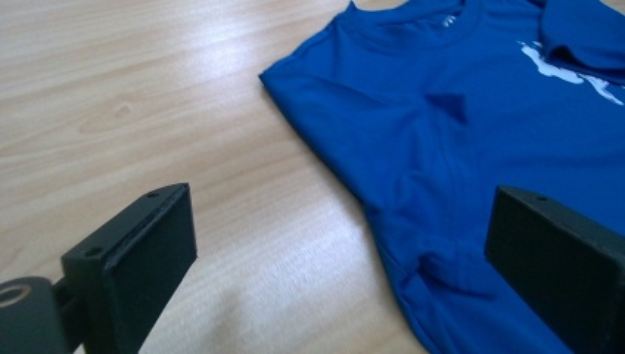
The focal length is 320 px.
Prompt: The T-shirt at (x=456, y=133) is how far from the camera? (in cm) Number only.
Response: 19.0

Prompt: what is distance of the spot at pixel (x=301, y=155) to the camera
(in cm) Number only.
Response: 17.6

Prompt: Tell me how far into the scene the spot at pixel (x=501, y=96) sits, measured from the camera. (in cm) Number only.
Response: 21.3

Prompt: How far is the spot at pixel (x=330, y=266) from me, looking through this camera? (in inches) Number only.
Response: 5.6

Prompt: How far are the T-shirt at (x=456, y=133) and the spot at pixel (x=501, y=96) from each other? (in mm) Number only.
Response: 55

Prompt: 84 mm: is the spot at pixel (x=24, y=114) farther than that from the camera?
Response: yes

